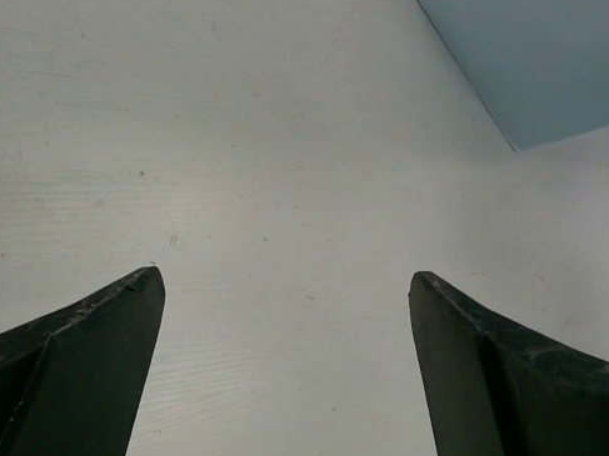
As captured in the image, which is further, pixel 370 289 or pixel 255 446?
pixel 370 289

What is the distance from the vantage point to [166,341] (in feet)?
0.983

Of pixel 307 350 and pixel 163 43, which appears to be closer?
pixel 163 43

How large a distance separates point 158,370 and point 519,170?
17.02 inches

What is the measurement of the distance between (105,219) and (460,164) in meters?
0.337

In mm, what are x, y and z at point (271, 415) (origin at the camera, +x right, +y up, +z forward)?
(-22, -129, 336)

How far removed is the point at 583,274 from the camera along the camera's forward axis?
59.7cm

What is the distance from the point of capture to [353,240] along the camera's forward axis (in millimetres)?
393

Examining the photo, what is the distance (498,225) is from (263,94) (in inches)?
11.46

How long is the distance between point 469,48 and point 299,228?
10.15 inches

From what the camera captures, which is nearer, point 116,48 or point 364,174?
point 116,48

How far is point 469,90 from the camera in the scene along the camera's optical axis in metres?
0.499

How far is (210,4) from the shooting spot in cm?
33.8

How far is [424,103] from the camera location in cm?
45.9

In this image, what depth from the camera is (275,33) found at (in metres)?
0.368

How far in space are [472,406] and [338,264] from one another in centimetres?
28.7

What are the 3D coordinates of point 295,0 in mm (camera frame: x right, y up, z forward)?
(-7, 178, 381)

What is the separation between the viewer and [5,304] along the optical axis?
0.253 m

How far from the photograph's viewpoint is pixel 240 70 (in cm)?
34.7

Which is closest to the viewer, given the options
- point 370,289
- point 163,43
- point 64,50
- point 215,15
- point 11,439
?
point 11,439

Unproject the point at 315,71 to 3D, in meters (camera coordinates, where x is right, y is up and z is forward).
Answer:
(0.009, 0.123, 0.387)

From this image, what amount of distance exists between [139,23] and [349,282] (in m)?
0.236

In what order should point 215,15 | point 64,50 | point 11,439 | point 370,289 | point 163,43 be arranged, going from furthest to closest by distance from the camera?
point 370,289 > point 215,15 > point 163,43 > point 64,50 > point 11,439
